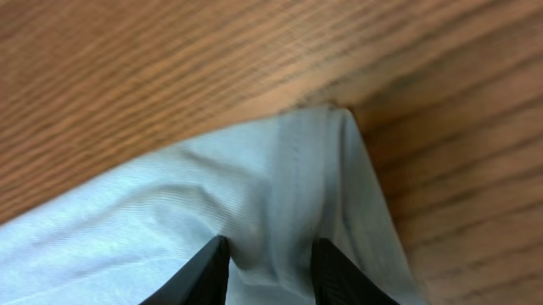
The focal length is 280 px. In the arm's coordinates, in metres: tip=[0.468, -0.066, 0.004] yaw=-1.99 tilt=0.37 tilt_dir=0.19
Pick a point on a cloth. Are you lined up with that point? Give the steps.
Cloth: at (266, 183)
Going straight down, the gripper lands at: (271, 245)
Offset right in the picture ≈ -0.003 m
Offset up in the picture ≈ 0.023 m
Picture right, in the arm's axes = (cos(yaw), sin(yaw)) = (cos(-1.99), sin(-1.99)) = (-0.407, -0.913)
Picture up, in the arm's axes = (-sin(yaw), cos(yaw)) = (0.913, -0.407)
Move = offset right × picture right + offset up × picture up = -0.003 × (-0.407, -0.913) + 0.023 × (0.913, -0.407) = (0.022, -0.007) m
Target = tip + move = (0.468, -0.066) + (0.022, -0.007) = (0.490, -0.073) m
Length of the move = √(0.022² + (-0.007)²) = 0.023 m
Lined up (within 0.02 m)? 0.023 ≥ 0.02, so no
